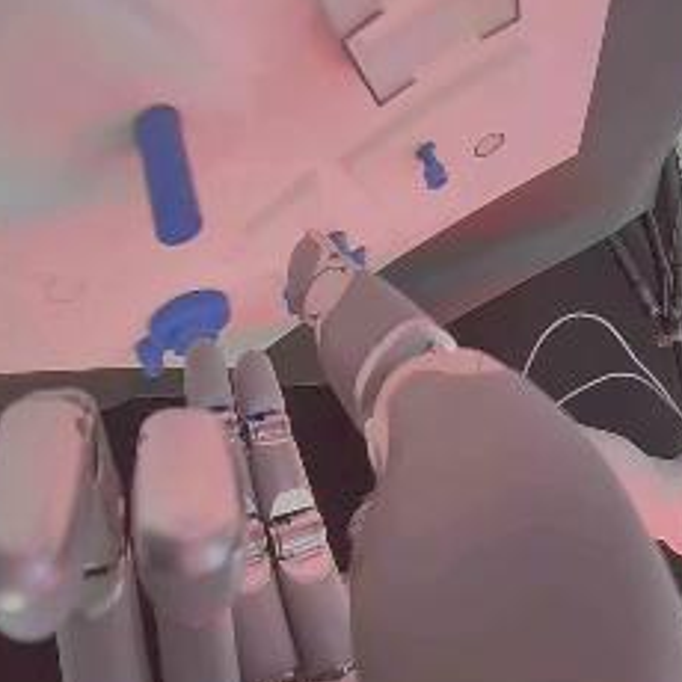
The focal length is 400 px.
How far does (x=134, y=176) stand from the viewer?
0.163m

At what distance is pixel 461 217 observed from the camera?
336 millimetres

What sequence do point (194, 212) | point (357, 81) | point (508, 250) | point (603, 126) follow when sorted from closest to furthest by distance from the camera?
point (194, 212) < point (357, 81) < point (603, 126) < point (508, 250)

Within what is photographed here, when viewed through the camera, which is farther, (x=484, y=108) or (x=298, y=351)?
(x=298, y=351)

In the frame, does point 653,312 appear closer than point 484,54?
No

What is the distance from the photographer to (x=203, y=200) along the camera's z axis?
7.81 inches

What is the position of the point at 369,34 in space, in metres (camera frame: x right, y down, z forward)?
(0.008, -0.087, 0.128)

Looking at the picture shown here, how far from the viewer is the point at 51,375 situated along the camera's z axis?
259mm

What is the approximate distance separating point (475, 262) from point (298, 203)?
0.305 meters

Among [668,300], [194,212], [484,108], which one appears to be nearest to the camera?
[194,212]

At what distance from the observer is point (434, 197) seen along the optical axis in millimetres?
281

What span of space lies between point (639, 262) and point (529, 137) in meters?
0.564

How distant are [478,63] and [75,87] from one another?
174mm

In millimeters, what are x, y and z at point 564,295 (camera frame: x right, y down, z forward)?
(404, -81, 662)

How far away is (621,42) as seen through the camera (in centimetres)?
18.5

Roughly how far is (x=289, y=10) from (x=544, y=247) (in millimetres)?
501

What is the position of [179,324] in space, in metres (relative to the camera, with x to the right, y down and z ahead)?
(-0.112, -0.012, 0.269)

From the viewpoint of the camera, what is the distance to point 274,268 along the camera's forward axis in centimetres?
29.1

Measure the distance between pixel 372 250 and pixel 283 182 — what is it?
119 millimetres

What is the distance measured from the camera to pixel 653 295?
60.7 cm

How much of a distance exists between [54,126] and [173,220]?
61 mm

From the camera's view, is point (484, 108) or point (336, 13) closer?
point (336, 13)

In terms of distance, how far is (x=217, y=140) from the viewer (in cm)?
17.0
